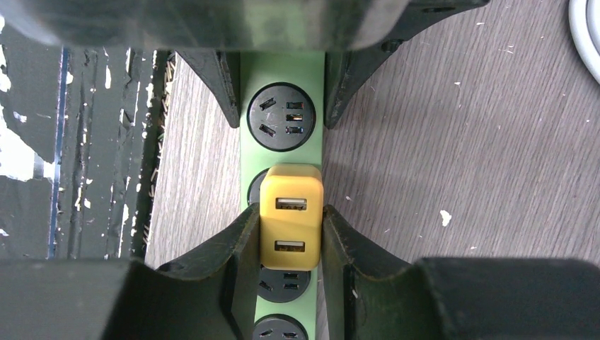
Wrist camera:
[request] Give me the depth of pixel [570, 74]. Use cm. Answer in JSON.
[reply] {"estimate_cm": 17.4}
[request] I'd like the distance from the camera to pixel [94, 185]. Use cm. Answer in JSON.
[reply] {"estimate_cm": 21.1}
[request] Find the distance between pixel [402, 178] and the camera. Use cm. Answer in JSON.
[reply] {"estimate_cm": 19.2}
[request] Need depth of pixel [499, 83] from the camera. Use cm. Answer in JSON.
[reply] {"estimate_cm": 17.8}
